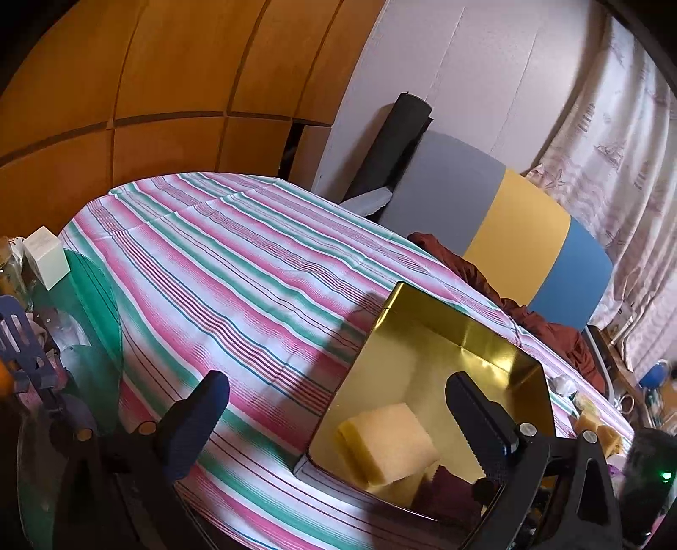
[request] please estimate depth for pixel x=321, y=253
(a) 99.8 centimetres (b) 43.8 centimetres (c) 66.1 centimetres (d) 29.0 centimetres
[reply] (b)
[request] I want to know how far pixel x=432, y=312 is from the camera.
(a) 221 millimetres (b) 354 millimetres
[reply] (b)
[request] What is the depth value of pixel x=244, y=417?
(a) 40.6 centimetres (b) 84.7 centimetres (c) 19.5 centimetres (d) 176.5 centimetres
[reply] (c)
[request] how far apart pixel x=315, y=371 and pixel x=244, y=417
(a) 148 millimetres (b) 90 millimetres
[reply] (b)
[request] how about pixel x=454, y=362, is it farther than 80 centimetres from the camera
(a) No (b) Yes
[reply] (a)
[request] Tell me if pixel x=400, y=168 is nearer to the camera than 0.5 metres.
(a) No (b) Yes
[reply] (a)
